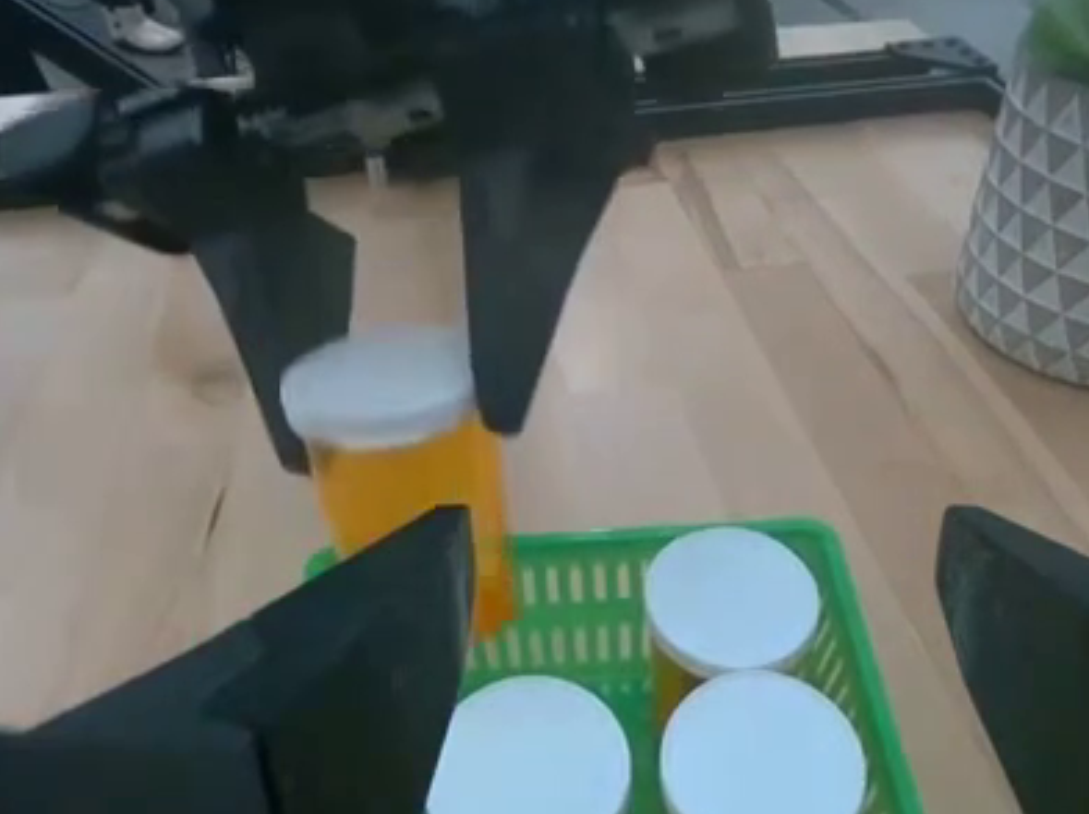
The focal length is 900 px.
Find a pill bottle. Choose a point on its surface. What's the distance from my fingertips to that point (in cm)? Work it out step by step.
Where the fingertips would meet: at (715, 562), depth ≈ 10.9 cm
Pill bottle: at (378, 391), depth ≈ 18.7 cm
Forward = object depth − fingertip depth = 18.7 − 10.9 = 7.8 cm
Right of the fingertips ≈ -6.2 cm
Down from the fingertips ≈ -2.2 cm
Straight-line distance = √(forward² + right² + down²) = √(7.8² + (-6.2)² + (-2.2)²) = 10.2 cm
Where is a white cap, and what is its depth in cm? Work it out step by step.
Location: (730, 585)
Opposite edges: (646, 610), (817, 590)
Size in pixels = √((817 − 646)² + (610 − 590)²) = 172 px
Physical size ≈ 4.4 cm
Depth = focal length × physical size / size in pixels = 900 × 4.4 / 172 = 23.0 cm
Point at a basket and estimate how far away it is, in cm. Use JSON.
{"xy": [574, 635], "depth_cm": 28.1}
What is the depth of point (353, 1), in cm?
19.5
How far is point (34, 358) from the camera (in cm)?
41.8
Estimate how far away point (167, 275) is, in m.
0.470
